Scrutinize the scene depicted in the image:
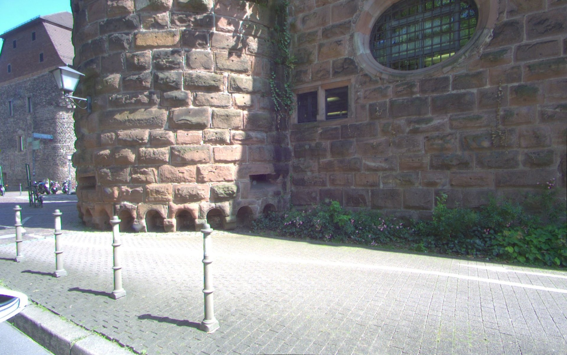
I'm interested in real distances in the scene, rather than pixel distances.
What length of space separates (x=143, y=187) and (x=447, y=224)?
6.51 m

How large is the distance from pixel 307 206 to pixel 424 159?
3.06 m

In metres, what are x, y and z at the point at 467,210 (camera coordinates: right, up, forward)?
(3.72, -0.54, 5.88)

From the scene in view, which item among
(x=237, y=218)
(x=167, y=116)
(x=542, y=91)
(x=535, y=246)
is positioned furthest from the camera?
(x=237, y=218)

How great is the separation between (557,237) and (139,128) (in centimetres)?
827

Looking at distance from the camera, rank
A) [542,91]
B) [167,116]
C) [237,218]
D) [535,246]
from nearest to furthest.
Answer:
[535,246] → [542,91] → [167,116] → [237,218]

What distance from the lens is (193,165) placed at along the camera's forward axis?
6.80 meters

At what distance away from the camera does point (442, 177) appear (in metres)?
6.22

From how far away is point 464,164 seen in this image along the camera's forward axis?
19.7 ft

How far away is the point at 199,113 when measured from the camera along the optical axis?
680 centimetres

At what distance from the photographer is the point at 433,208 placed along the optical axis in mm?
6331

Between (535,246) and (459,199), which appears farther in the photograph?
(459,199)

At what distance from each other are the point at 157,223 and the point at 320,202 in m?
4.19

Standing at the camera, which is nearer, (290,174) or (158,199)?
(158,199)

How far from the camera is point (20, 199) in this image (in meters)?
18.3

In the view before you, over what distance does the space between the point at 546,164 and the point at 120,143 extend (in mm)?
8871

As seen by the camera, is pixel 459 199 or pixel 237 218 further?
pixel 237 218

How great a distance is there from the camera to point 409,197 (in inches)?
258

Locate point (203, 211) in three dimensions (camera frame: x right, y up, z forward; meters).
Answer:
(-1.91, -0.65, 6.84)

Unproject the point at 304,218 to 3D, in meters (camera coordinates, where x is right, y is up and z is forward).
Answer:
(0.48, -0.81, 6.87)

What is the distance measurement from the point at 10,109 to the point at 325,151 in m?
51.1

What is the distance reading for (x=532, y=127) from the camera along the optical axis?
17.9 ft

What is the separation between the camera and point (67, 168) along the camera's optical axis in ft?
115
